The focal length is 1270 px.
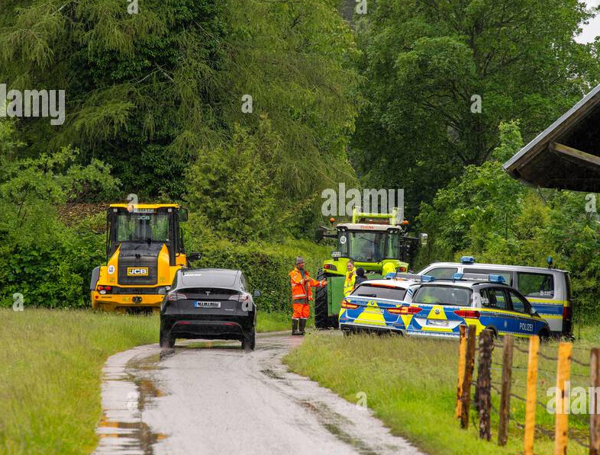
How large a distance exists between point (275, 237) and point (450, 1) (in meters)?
20.5

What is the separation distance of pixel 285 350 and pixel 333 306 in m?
9.82

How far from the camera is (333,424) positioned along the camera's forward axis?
14.9 metres

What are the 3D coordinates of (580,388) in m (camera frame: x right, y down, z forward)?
(3.99, 2.29, 17.84)

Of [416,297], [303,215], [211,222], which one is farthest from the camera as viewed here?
[303,215]

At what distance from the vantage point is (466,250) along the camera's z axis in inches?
1914

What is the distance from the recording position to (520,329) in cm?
2415

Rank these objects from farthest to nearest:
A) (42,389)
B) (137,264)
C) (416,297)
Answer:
(137,264), (416,297), (42,389)

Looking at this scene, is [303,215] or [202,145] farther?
[303,215]

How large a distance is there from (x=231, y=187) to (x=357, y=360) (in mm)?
23296

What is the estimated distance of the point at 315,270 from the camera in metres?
50.4

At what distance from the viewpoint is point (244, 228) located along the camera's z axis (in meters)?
43.0

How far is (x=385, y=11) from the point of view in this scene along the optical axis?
6210 cm

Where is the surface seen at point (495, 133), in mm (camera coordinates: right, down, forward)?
(9369, -4498, 60312)

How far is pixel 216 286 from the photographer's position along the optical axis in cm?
2546

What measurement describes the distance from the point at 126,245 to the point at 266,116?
40.8 ft

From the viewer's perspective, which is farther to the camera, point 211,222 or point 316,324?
point 211,222

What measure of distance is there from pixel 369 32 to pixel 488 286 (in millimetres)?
42637

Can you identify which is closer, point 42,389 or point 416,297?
point 42,389

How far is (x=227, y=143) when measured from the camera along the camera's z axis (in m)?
45.1

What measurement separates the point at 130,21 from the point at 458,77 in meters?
19.4

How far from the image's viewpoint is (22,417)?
499 inches

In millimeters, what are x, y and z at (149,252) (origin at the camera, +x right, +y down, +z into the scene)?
(-4170, 699, 35338)
